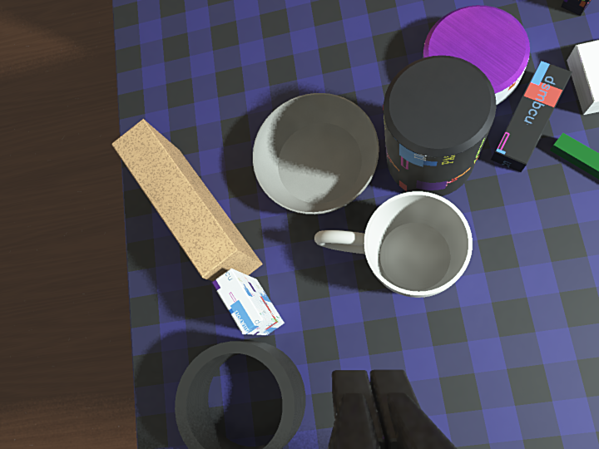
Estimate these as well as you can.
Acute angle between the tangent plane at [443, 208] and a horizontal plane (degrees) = 88
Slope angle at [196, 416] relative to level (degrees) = 90
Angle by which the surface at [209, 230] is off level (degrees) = 0
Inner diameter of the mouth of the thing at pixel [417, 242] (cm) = 7
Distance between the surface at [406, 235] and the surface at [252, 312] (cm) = 15
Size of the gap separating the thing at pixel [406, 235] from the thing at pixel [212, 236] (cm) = 5
